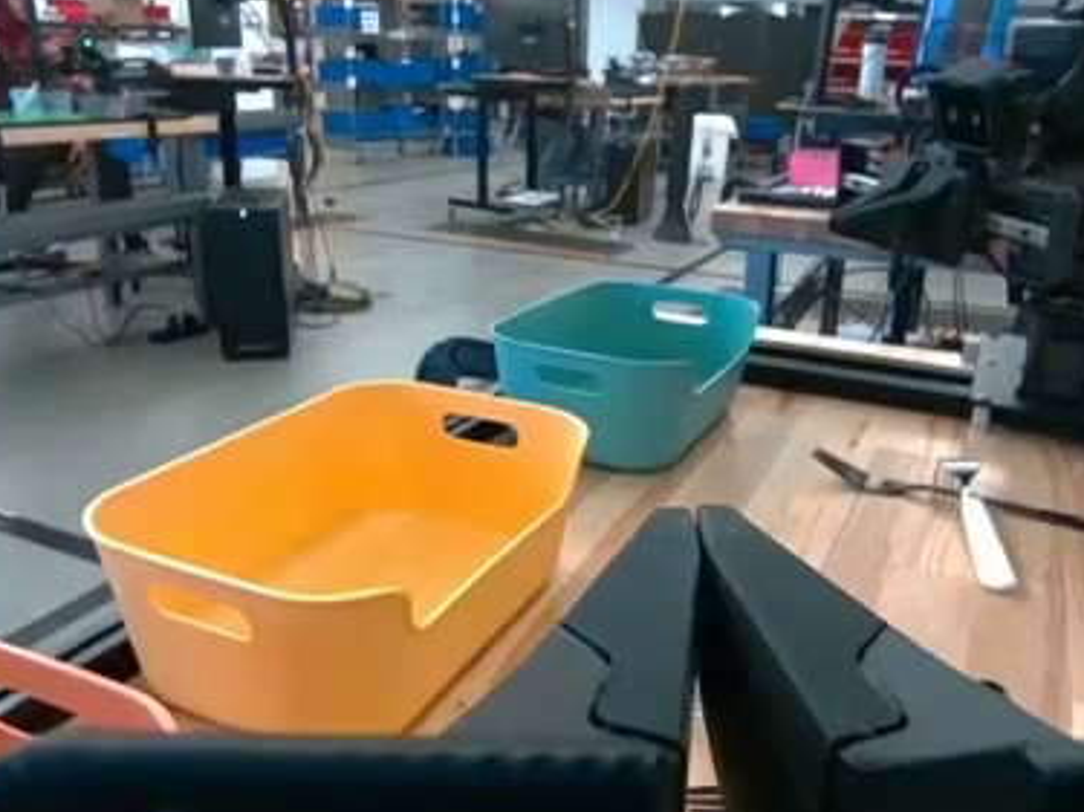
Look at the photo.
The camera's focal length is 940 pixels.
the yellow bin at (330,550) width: 21 cm
